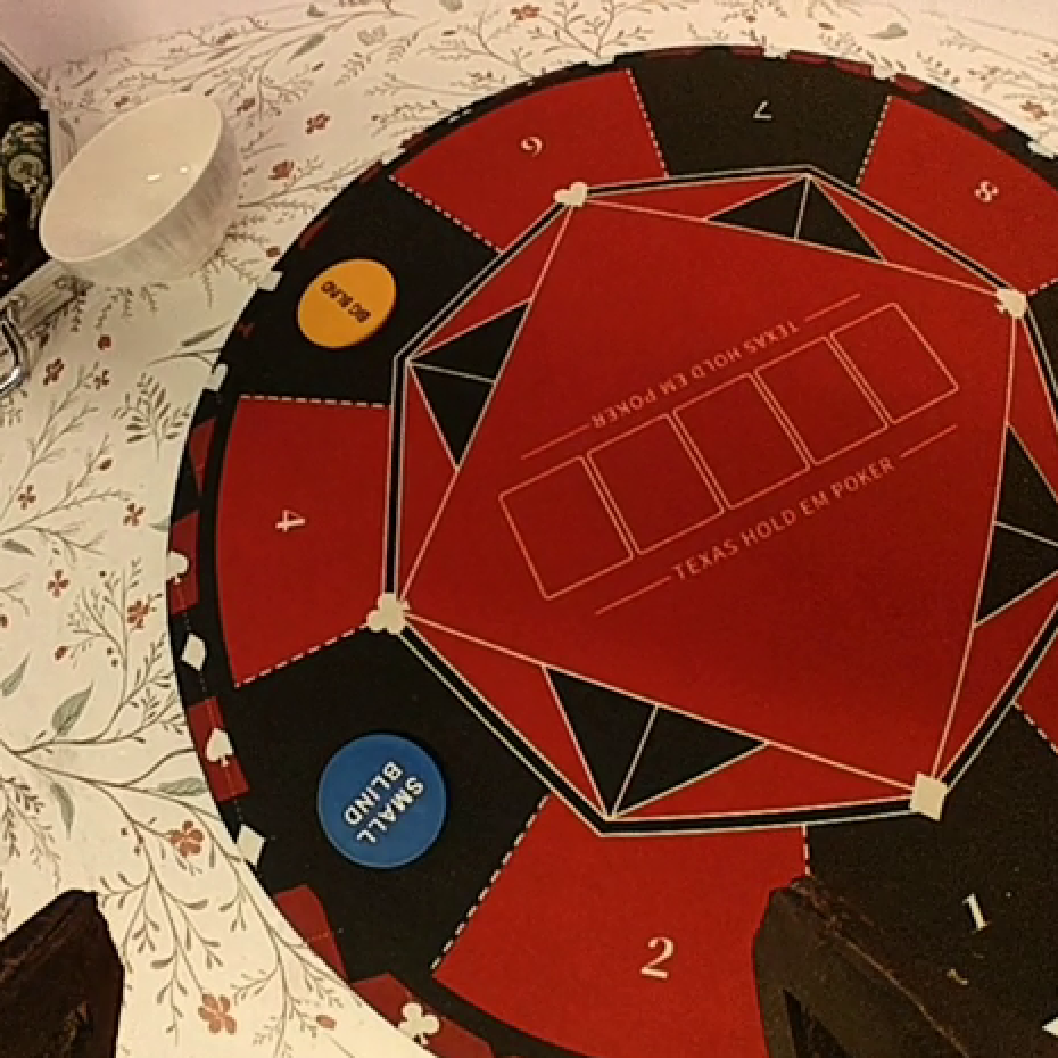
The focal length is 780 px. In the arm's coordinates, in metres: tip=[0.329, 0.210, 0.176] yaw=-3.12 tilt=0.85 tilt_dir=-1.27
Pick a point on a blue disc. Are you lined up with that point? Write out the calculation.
Blue disc: at (381, 795)
Where the gripper would land if it went straight down: (588, 865)
Offset right in the picture ≈ -0.071 m
Offset up in the picture ≈ 0.028 m
Picture right, in the arm's axes = (cos(yaw), sin(yaw)) = (cos(-3.12), sin(-3.12)) = (-1.000, -0.022)
Picture up, in the arm's axes = (-sin(yaw), cos(yaw)) = (0.022, -1.000)
Move = offset right * picture right + offset up * picture up = -0.071 * (-1.000, -0.022) + 0.028 * (0.022, -1.000) = (0.072, -0.026) m
Goal = tip + move = (0.329, 0.210) + (0.072, -0.026) = (0.401, 0.184) m
Length of the move = sqrt(0.072^2 + (-0.026)^2) = 0.077 m
Lined up (within 0.02 m)? 0.077 >= 0.02, so no
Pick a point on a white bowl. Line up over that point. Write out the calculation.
White bowl: at (162, 153)
Where the gripper would land if it went straight down: (588, 865)
Offset right in the picture ≈ -0.185 m
Offset up in the picture ≈ 0.356 m
Picture right, in the arm's axes = (cos(yaw), sin(yaw)) = (cos(-3.12), sin(-3.12)) = (-1.000, -0.022)
Picture up, in the arm's axes = (-sin(yaw), cos(yaw)) = (0.022, -1.000)
Move = offset right * picture right + offset up * picture up = -0.185 * (-1.000, -0.022) + 0.356 * (0.022, -1.000) = (0.193, -0.352) m
Goal = tip + move = (0.329, 0.210) + (0.193, -0.352) = (0.522, -0.142) m
Length of the move = sqrt(0.193^2 + (-0.352)^2) = 0.401 m
Lined up before the move (within 0.02 m)? 0.401 >= 0.02, so no
